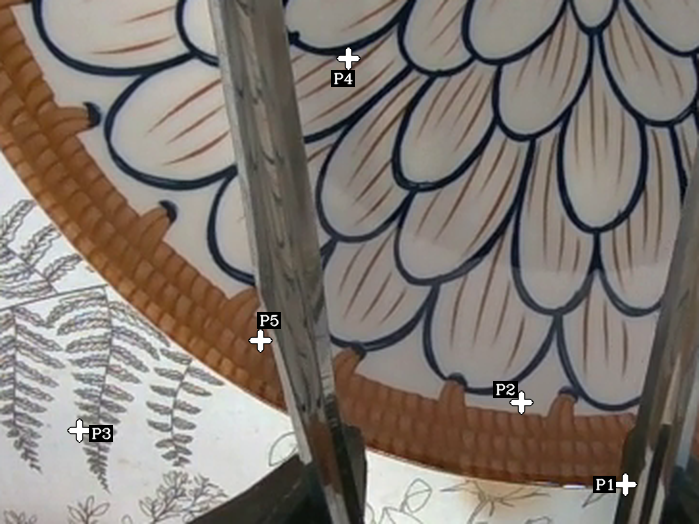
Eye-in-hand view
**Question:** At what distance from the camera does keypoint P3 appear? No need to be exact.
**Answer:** About 0.22 m

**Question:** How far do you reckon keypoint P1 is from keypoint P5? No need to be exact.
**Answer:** About 0.07 m

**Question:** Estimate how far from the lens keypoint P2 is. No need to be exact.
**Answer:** About 0.15 m

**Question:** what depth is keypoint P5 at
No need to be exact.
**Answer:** About 0.16 m

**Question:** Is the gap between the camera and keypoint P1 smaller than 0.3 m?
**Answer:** Yes

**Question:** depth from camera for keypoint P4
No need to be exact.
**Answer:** About 0.16 m

